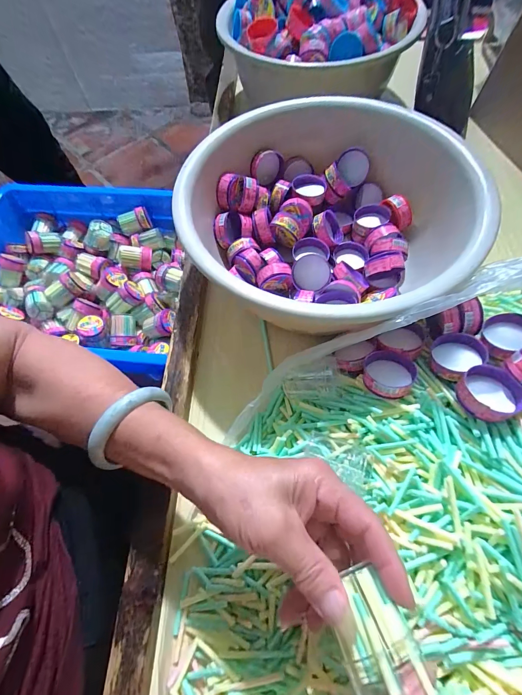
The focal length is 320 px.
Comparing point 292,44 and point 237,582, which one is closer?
point 237,582

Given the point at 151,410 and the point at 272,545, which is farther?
the point at 151,410

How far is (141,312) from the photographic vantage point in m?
0.567

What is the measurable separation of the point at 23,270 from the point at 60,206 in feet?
0.540

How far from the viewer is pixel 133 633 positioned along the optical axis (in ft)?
0.790

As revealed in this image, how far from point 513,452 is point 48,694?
1.135 feet

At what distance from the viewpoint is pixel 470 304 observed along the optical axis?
0.963ft

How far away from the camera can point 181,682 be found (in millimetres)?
239

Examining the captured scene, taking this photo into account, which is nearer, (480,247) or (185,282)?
(480,247)

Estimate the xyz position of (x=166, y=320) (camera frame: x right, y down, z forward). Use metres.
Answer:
(-0.156, -0.044, 0.526)

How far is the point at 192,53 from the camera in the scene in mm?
1504

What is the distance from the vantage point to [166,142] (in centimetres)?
170.1

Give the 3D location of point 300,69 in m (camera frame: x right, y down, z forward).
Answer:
(0.052, -0.364, 0.414)

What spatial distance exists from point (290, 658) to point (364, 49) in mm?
631

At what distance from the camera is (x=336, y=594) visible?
0.547 ft

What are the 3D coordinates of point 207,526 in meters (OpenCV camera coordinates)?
(-0.048, 0.160, 0.283)

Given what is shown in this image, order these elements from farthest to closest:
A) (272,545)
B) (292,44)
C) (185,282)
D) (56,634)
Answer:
(292,44) → (185,282) → (56,634) → (272,545)

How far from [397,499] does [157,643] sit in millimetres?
222

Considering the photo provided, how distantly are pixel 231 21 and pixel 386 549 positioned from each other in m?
0.721

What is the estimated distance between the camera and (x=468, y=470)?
0.242 metres

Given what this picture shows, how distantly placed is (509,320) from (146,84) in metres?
2.337

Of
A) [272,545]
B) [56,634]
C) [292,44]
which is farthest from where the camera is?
[292,44]

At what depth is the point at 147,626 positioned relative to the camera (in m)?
0.242
